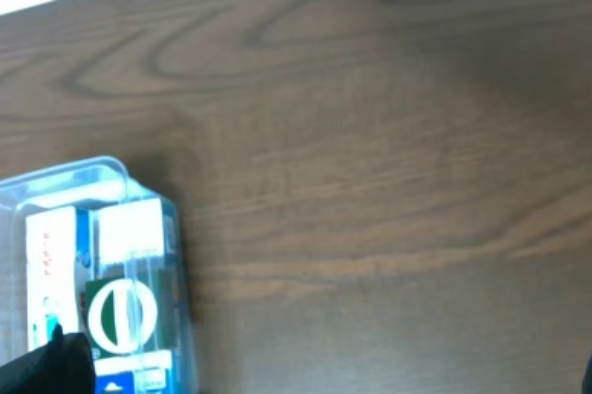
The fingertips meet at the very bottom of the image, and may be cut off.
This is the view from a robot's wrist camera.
What is the lateral distance, with direction, from the gripper tips to the container seen at (75, 255) (cm)?
21.2 centimetres left.
Give the along-axis distance from the fingertip plane to the container seen at (75, 255). I need it in cm.
26.7 centimetres.
